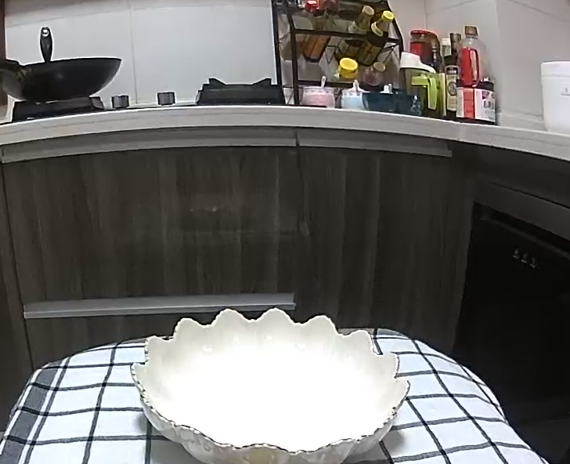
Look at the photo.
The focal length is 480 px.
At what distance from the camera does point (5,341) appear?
90.8 cm
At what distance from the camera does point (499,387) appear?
91.1 cm
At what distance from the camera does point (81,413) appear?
46.6 cm
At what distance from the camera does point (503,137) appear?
85.1 cm
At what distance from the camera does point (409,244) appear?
105.7 cm
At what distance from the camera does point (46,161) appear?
85.7 cm
